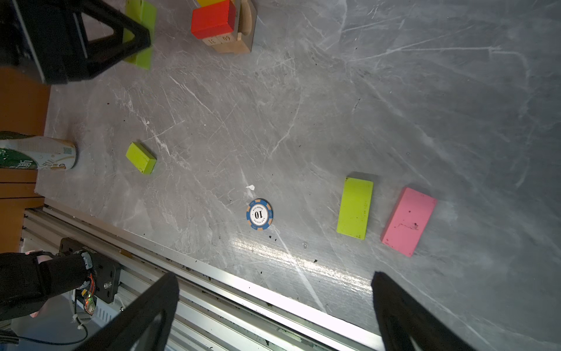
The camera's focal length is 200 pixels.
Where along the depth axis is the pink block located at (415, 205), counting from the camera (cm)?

19.7

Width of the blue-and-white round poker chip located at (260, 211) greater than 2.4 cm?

yep

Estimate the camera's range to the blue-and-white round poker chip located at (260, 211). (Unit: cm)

27.3

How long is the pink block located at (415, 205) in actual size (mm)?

59

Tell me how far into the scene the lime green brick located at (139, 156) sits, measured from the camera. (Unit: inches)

13.9

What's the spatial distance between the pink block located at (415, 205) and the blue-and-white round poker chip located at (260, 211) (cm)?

17.9

